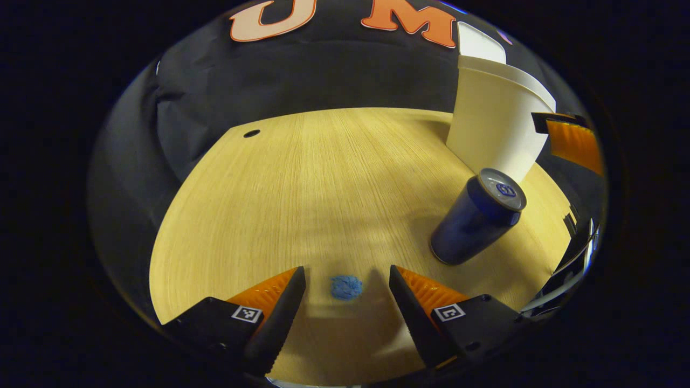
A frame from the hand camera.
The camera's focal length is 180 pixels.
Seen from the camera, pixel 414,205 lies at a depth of 0.194 m.
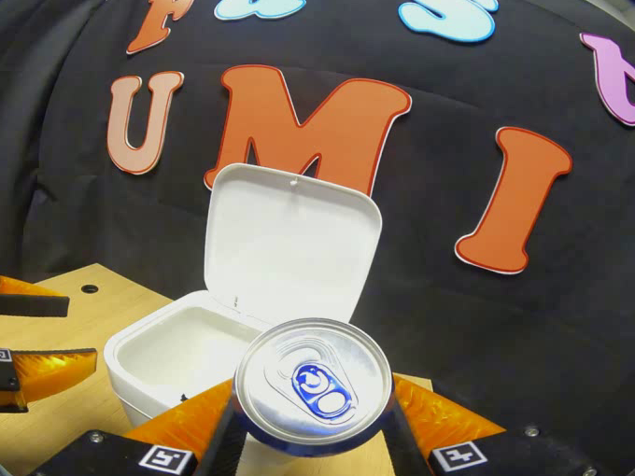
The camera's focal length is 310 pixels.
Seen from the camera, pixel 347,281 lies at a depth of 0.313 m.
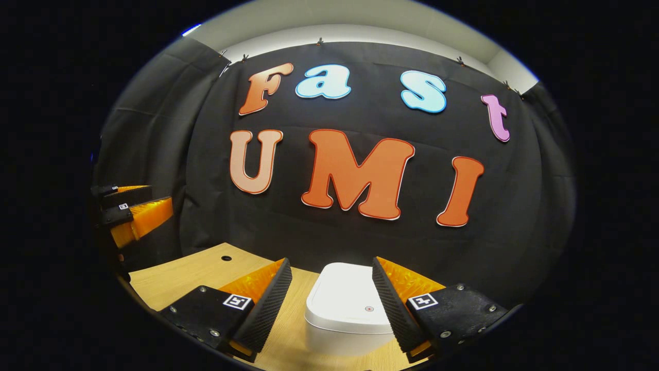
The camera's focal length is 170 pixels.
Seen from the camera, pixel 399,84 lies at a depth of 0.456 m.
